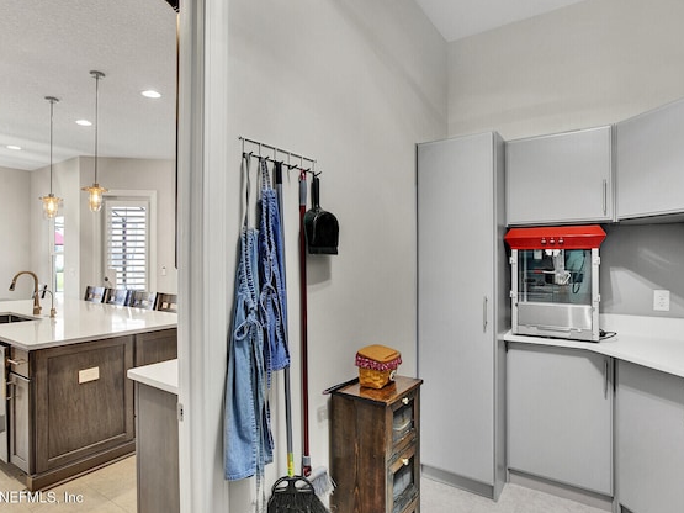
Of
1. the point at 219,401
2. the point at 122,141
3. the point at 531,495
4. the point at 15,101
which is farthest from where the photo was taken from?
the point at 122,141

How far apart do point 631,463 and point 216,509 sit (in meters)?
2.08

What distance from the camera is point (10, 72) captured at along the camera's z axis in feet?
11.5

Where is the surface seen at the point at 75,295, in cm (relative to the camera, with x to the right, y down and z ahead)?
(-422, 62, 663)

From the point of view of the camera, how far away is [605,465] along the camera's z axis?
91.7 inches

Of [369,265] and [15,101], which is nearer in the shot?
[369,265]

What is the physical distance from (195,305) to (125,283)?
6183 mm

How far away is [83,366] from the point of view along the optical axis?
2903 mm

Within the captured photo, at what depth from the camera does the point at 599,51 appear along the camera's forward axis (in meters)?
2.80

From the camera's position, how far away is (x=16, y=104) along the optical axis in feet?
14.0

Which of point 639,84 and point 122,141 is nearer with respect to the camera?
point 639,84

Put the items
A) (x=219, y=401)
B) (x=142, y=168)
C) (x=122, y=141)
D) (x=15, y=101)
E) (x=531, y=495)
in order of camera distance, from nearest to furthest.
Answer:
(x=219, y=401)
(x=531, y=495)
(x=15, y=101)
(x=122, y=141)
(x=142, y=168)

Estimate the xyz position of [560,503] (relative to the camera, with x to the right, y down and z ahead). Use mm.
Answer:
(1273, 1441, 2426)

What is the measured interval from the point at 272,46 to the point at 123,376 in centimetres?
263

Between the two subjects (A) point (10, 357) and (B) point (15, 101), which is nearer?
(A) point (10, 357)

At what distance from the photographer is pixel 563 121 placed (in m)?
2.93

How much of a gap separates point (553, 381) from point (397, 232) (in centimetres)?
129

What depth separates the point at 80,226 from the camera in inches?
259

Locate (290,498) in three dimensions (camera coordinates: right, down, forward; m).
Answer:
(-0.18, 0.86, 1.48)

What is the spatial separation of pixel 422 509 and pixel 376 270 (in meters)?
1.38

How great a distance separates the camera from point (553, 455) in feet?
8.13

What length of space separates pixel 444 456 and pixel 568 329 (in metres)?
1.10

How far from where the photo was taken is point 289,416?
1.61 meters
